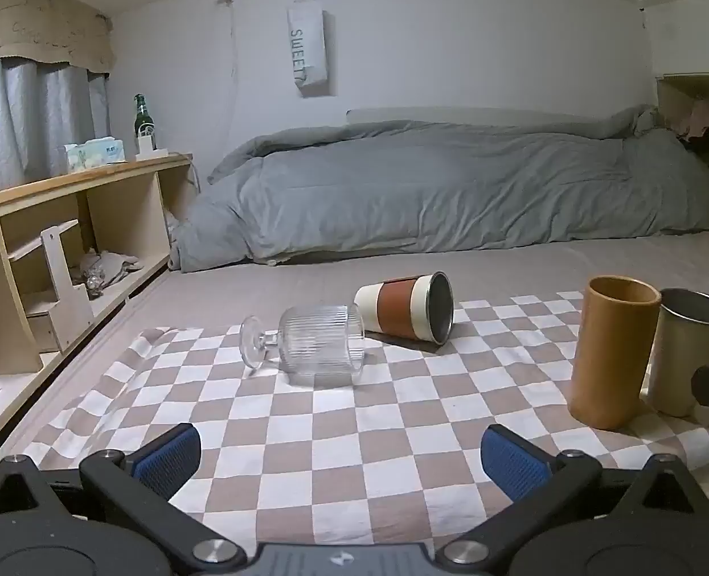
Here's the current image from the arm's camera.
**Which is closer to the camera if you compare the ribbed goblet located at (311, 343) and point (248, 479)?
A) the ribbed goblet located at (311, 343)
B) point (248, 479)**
B

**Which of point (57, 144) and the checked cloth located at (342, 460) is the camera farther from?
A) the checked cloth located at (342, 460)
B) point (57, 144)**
B

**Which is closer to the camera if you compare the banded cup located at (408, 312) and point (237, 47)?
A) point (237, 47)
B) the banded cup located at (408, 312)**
B

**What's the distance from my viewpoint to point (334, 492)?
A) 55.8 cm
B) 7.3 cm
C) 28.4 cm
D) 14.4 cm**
C

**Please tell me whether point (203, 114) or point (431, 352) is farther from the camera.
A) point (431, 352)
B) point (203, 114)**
B

